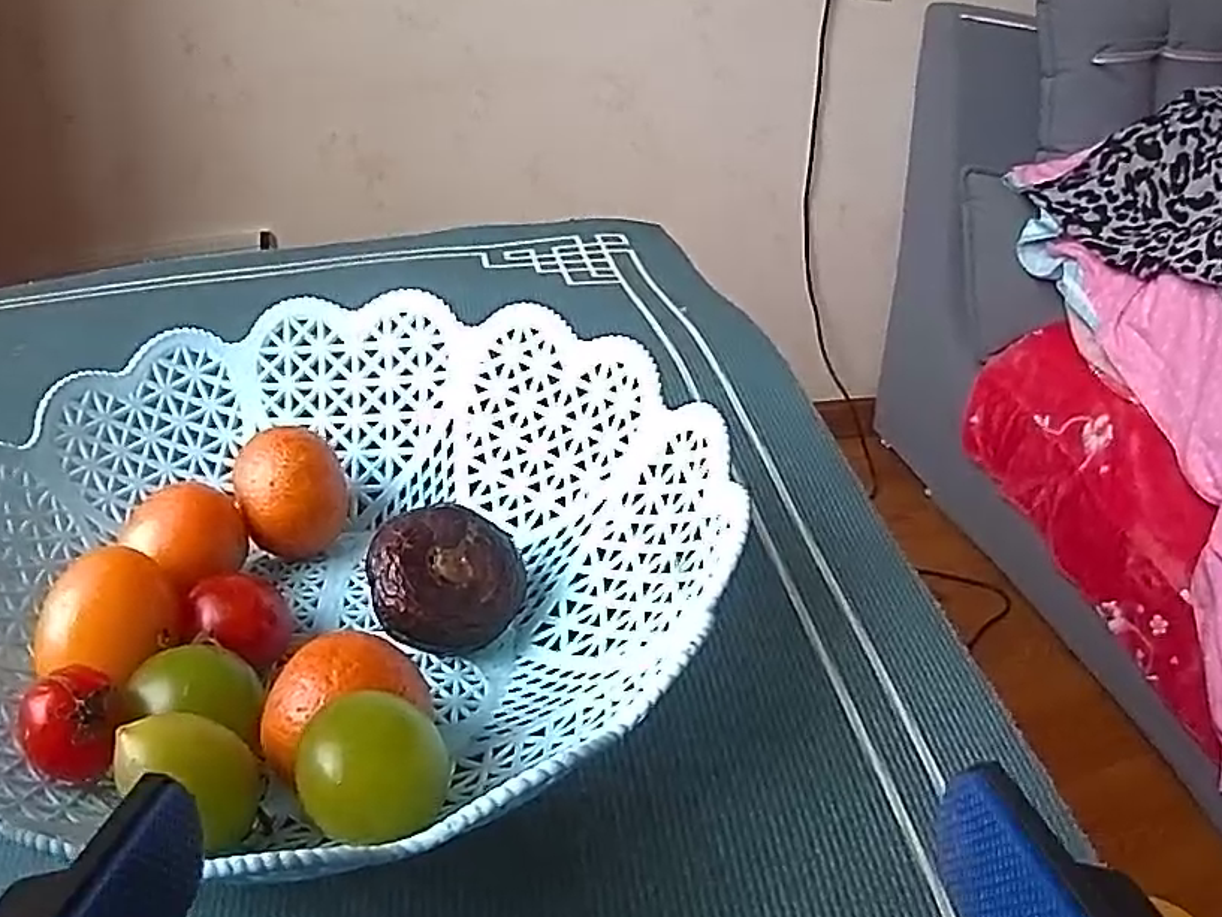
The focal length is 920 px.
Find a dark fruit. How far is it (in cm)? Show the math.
Location: (441, 570)
Edges: (371, 596), (521, 563)
Apparent size = √((521 - 371)² + (596 - 563)²) = 154 px
Physical size ≈ 4.0 cm
Depth = focal length · physical size / apparent size = 920 · 4.0 / 154 = 23.9 cm
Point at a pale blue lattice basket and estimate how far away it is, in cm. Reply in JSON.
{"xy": [549, 428], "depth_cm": 28.1}
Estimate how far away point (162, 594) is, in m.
0.213
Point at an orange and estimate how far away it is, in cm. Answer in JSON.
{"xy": [350, 658], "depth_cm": 18.9}
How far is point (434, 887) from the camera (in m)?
0.189
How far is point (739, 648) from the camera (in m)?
0.256
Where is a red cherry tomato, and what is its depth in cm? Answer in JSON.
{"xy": [68, 718], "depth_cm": 17.3}
